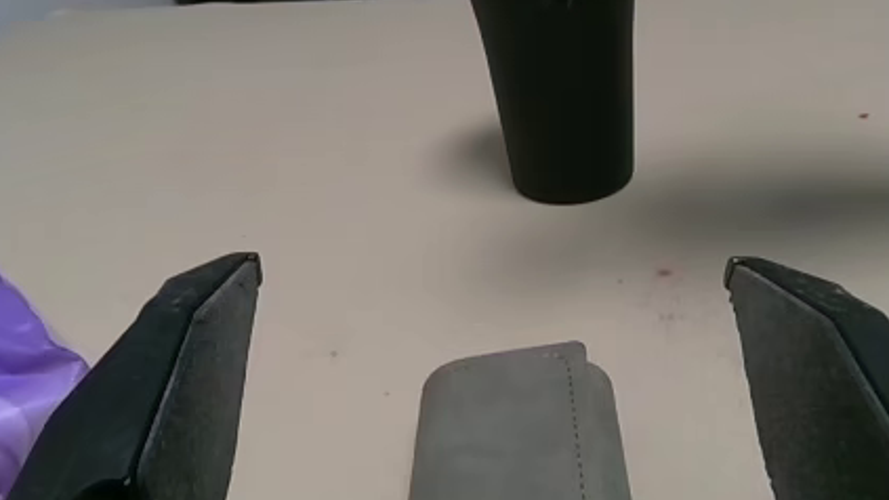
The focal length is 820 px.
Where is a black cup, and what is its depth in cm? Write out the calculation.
Pixel: (555, 47)
Edges: (488, 64), (631, 64)
Apparent size = 631 - 488 = 143 px
True size: about 6.4 cm
Depth = focal length * true size / apparent size = 820 * 6.4 / 143 = 36.7 cm
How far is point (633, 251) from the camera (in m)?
0.344
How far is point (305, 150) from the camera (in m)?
0.509
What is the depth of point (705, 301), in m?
0.305
